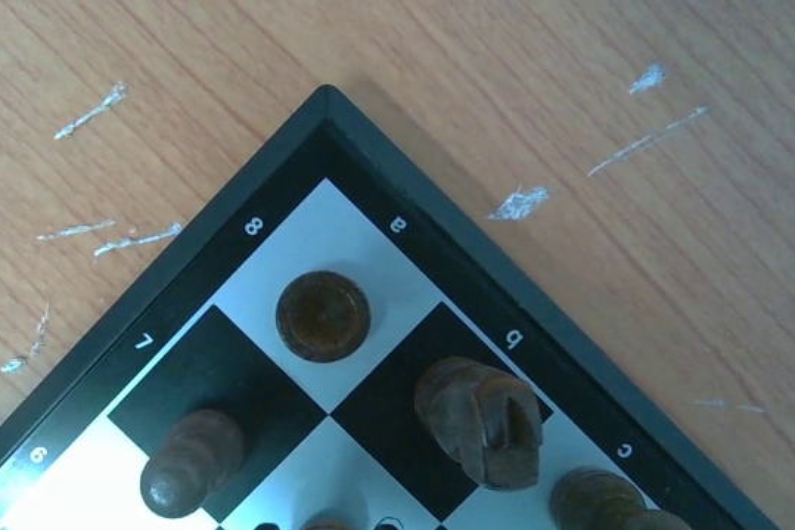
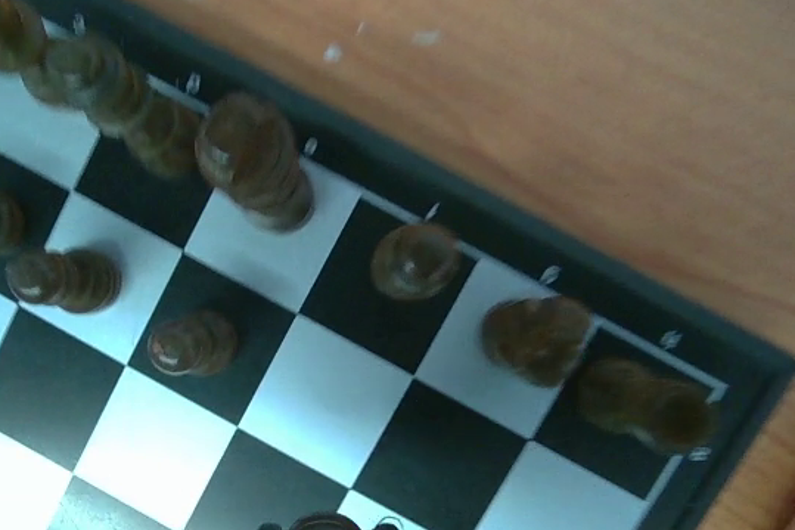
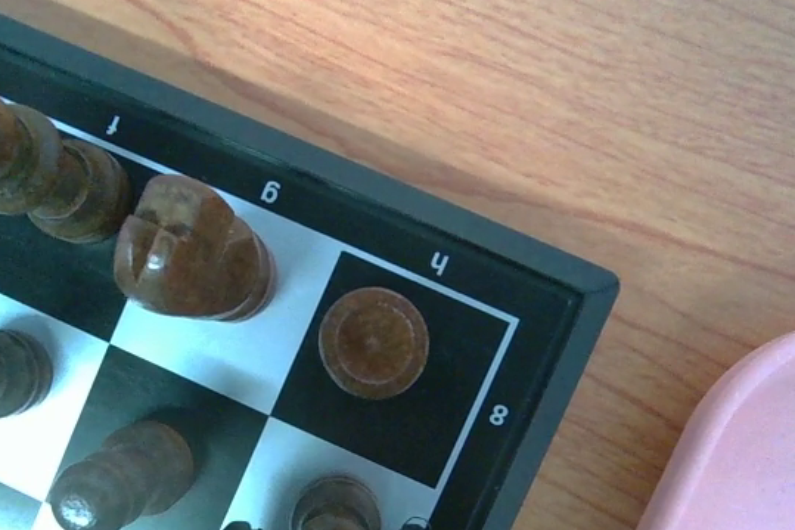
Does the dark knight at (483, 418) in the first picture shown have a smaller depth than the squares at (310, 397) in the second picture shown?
Yes
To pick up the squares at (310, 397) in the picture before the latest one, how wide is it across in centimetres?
About 3.1 cm
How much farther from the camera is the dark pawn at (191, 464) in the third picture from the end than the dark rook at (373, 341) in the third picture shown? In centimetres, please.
2.1 cm
